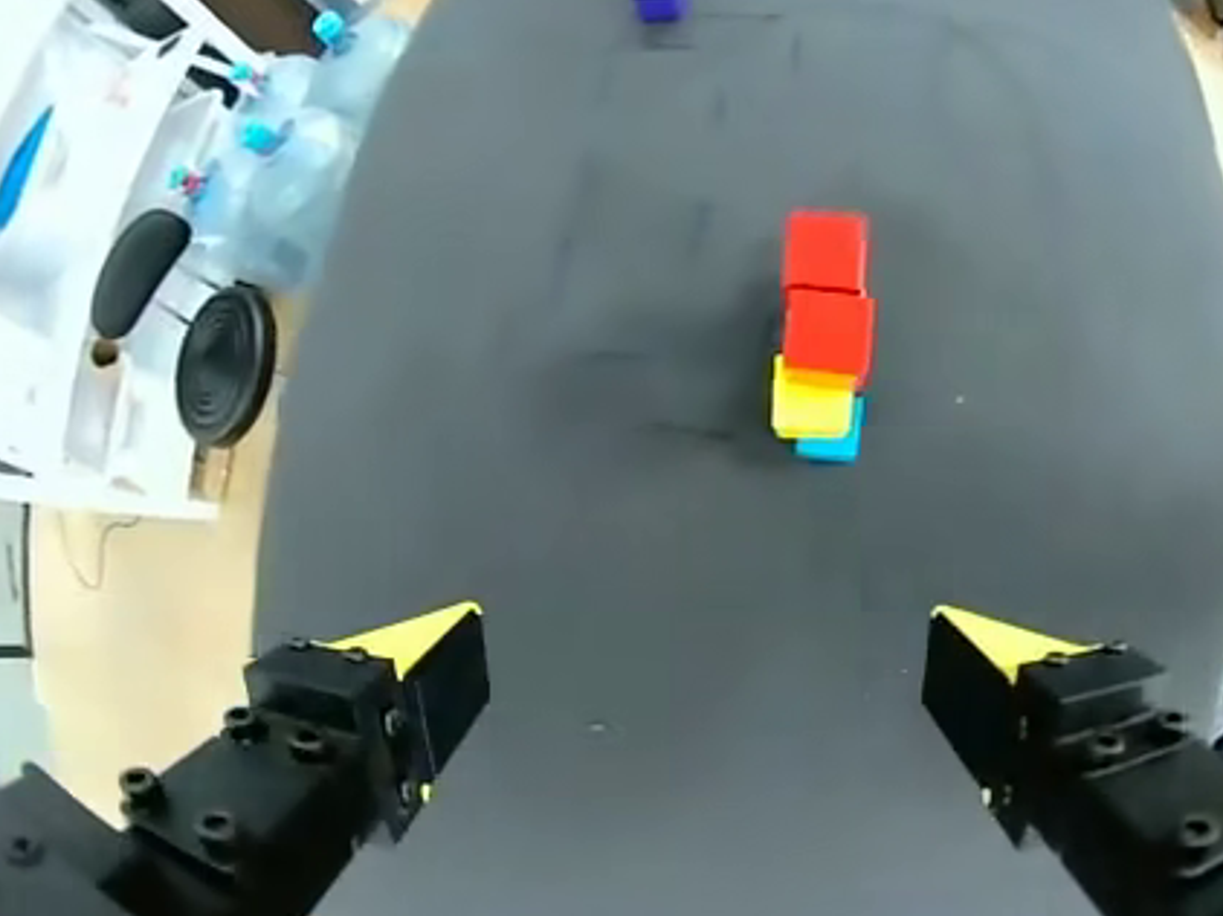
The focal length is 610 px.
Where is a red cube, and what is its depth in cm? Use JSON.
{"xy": [827, 242], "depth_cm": 21.9}
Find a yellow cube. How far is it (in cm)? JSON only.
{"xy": [807, 410], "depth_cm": 24.0}
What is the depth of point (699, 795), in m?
0.291
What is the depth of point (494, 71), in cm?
41.1
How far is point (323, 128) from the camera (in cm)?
93.5
